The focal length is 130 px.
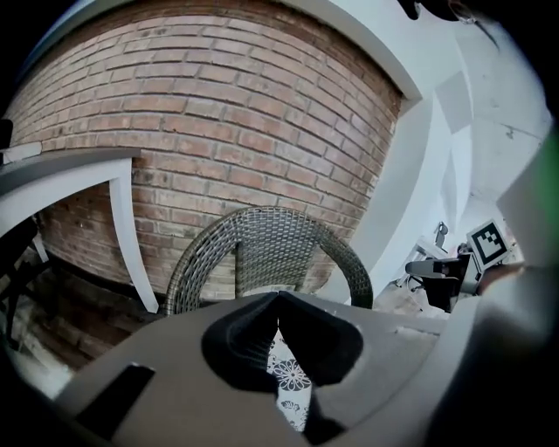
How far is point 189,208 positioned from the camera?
0.40 m

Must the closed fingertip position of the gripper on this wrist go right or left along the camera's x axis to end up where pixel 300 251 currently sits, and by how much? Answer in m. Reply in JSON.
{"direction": "right", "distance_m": 0.062}

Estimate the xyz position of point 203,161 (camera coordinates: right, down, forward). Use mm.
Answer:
(-231, -193, 349)

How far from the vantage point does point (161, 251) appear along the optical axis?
41.9cm

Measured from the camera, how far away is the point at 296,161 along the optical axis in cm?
43.0

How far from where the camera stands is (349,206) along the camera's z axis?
1.926ft

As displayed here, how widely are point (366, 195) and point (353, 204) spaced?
0.310ft

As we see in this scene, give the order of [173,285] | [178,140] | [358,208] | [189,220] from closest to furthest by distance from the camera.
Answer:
1. [173,285]
2. [178,140]
3. [189,220]
4. [358,208]

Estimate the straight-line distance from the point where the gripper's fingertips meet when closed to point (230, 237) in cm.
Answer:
22.1

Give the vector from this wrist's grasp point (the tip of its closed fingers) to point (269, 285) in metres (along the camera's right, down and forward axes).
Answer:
(-0.042, 0.156, 0.317)

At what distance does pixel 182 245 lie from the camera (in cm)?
43.8

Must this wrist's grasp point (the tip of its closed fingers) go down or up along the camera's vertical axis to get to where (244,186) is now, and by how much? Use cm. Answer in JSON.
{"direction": "up", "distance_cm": 17.8}

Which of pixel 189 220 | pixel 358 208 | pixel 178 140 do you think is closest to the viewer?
pixel 178 140

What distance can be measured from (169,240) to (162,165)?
0.892 feet

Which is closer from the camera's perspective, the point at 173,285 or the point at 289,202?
the point at 173,285

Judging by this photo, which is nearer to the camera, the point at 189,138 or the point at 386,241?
the point at 189,138

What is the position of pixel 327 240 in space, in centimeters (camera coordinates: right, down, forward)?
(16.6, 5.8, 44.1)

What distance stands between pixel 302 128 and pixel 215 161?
0.30 metres

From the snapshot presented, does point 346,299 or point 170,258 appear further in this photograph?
point 346,299

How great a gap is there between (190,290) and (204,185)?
0.32 m

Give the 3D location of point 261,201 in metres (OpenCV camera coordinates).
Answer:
(-0.063, -0.081, 0.459)

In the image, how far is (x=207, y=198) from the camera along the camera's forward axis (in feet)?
1.31

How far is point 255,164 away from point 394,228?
0.63 m

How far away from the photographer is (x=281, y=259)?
419mm

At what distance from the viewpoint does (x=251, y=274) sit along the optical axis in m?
0.37

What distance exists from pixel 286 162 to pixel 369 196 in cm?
48.2

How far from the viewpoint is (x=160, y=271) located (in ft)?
1.48
